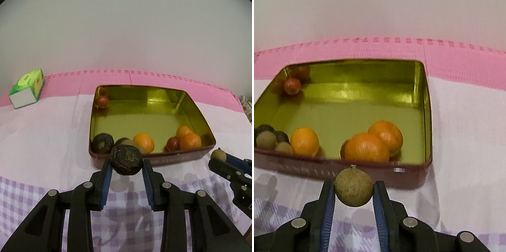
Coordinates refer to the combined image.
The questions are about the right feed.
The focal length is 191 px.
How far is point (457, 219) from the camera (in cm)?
15.8
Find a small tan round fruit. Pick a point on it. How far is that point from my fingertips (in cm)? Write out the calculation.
Where the fingertips would meet: at (354, 190), depth ≈ 12.9 cm
Small tan round fruit: at (353, 187), depth ≈ 10.9 cm
Forward = object depth - fingertip depth = 10.9 - 12.9 = -2.0 cm
Right of the fingertips ≈ 0.0 cm
Down from the fingertips ≈ -0.8 cm
Distance = √(forward² + right² + down²) = √((-2.0)² + 0.0² + (-0.8)²) = 2.2 cm
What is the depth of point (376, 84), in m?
0.302
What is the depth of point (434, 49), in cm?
34.8
